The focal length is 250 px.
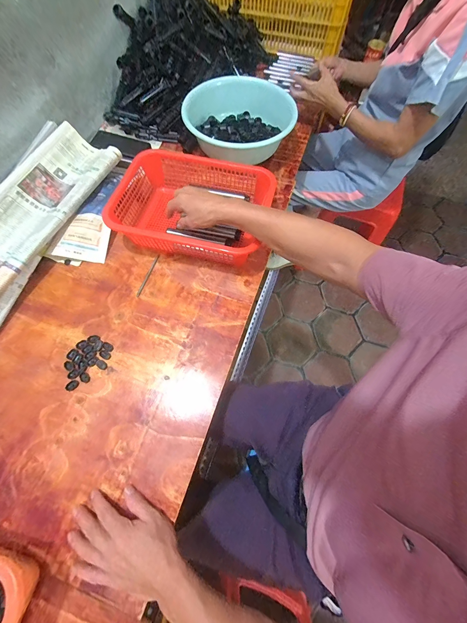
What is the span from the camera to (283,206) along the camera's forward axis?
639mm

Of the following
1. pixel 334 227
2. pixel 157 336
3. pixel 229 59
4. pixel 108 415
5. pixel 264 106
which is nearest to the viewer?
pixel 334 227

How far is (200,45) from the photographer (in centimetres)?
74.5

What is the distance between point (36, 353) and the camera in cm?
48.1

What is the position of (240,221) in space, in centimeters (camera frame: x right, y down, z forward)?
(1.2, -16.2, 45.0)

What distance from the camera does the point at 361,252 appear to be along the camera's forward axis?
372 mm

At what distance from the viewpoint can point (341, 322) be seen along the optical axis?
3.957ft

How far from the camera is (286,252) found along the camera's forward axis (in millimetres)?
441

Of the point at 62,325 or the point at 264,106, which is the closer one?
the point at 62,325

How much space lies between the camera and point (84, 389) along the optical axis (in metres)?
0.46

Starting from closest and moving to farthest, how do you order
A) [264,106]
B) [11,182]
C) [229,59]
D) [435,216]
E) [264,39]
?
[11,182]
[264,106]
[229,59]
[264,39]
[435,216]

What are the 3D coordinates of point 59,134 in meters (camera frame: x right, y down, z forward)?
(-0.418, -0.425, 0.598)

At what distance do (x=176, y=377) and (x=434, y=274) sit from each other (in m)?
0.42

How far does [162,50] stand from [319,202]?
2.164 ft

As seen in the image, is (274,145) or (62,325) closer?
(62,325)

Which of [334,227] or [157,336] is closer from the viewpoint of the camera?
[334,227]

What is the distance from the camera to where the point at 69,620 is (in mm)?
337

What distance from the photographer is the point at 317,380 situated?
3.582 feet

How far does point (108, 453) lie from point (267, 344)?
826 millimetres

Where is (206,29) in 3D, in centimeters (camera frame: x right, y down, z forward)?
(-8.5, -86.6, 76.4)

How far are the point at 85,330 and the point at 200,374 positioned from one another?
9.96 inches

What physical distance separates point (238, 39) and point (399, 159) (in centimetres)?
64.9

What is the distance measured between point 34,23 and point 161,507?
96.2cm
